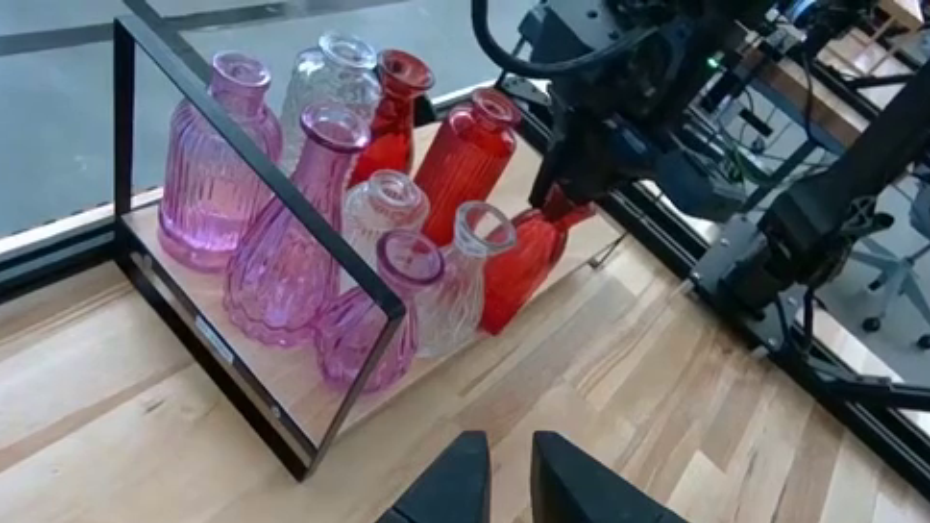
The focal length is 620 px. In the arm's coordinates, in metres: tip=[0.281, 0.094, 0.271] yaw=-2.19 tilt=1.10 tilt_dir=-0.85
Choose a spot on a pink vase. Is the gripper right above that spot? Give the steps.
Pink vase: at (410, 258)
Where the gripper would land: below the picture
Gap right in the picture ≈ 0.014 m
Gap up in the picture ≈ 0.183 m
Picture right, in the arm's axes = (cos(yaw), sin(yaw)) = (cos(-2.19), sin(-2.19)) = (-0.580, -0.814)
Picture up, in the arm's axes = (-sin(yaw), cos(yaw)) = (0.814, -0.580)
Move = gap right × picture right + gap up × picture up = 0.014 × (-0.580, -0.814) + 0.183 × (0.814, -0.580) = (0.141, -0.118) m
New position = tip + move = (0.281, 0.094) + (0.141, -0.118) = (0.422, -0.024) m
Length of the move = √(0.141² + (-0.118)²) = 0.184 m
Lined up (within 0.02 m)? 0.184 ≥ 0.02, so no
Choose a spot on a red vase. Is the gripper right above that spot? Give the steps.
Red vase: at (462, 170)
Where the gripper would land: below the picture
Gap right in the picture ≈ 0.050 m
Gap up in the picture ≈ 0.302 m
Picture right, in the arm's axes = (cos(yaw), sin(yaw)) = (cos(-2.19), sin(-2.19)) = (-0.580, -0.814)
Picture up, in the arm's axes = (-sin(yaw), cos(yaw)) = (0.814, -0.580)
Move = gap right × picture right + gap up × picture up = 0.050 × (-0.580, -0.814) + 0.302 × (0.814, -0.580) = (0.217, -0.216) m
New position = tip + move = (0.281, 0.094) + (0.217, -0.216) = (0.498, -0.122) m
Length of the move = √(0.217² + (-0.216)²) = 0.306 m
Lined up (within 0.02 m)? 0.306 ≥ 0.02, so no
